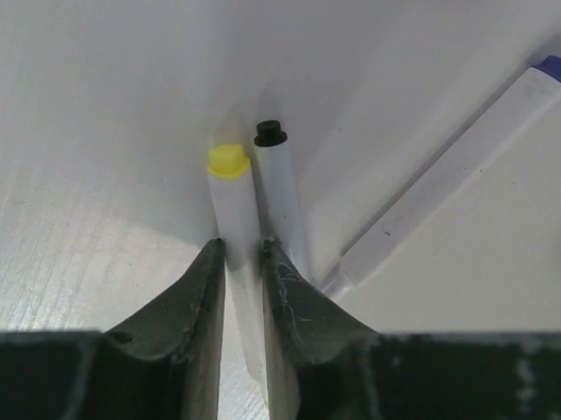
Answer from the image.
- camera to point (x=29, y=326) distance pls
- 5.9in.
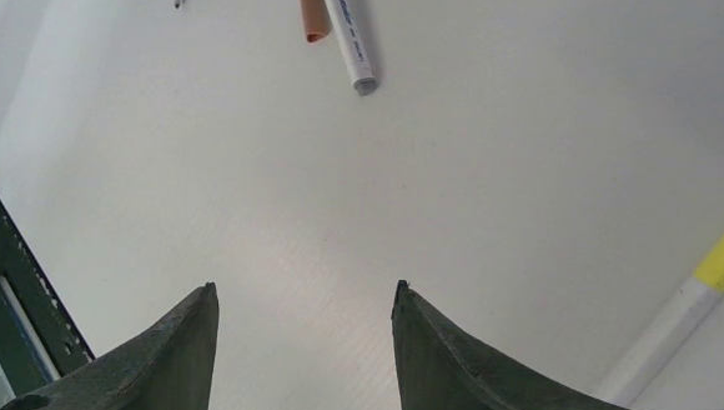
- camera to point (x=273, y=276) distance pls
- 13.4in.
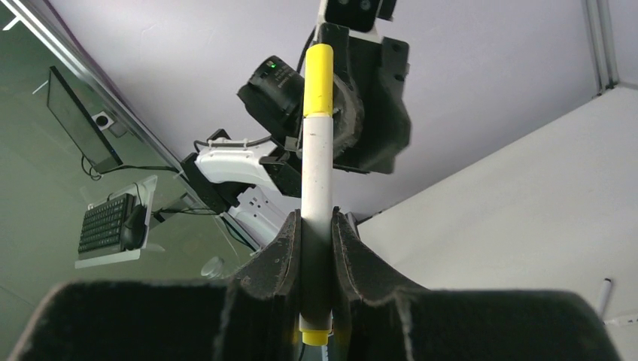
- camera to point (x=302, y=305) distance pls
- 4.5in.
